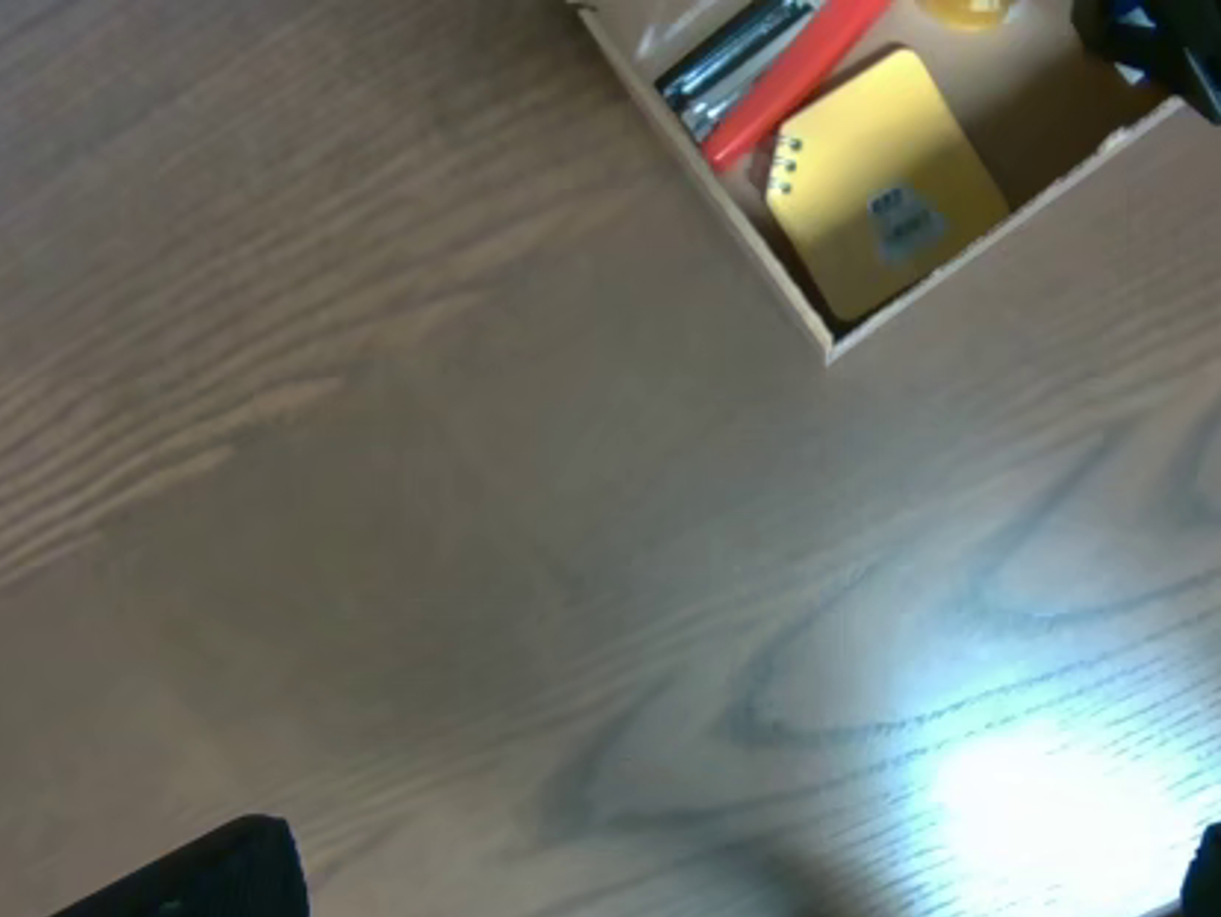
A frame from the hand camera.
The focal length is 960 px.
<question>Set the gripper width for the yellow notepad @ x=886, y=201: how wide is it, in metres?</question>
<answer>That'd be about 0.08 metres.</answer>
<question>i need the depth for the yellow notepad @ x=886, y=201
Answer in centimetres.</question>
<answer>Somewhere near 37 centimetres.</answer>
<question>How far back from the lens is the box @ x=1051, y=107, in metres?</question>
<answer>Roughly 0.38 metres.</answer>
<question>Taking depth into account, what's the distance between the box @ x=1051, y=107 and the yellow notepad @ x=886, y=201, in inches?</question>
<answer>I'd say 3 inches.</answer>
